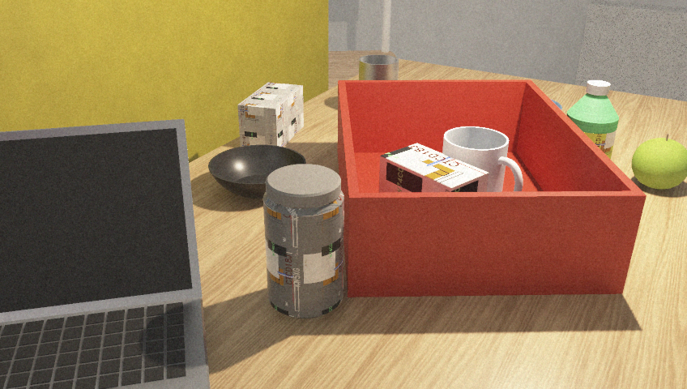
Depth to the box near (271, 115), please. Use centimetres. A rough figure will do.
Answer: 102
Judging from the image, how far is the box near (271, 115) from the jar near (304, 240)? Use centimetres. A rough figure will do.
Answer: 45
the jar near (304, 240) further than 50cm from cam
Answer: Yep.
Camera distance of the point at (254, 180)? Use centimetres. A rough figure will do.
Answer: 95
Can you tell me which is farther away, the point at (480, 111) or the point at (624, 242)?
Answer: point at (480, 111)
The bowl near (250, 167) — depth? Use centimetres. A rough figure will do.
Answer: 97
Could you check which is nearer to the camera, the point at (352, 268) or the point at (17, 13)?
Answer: point at (352, 268)
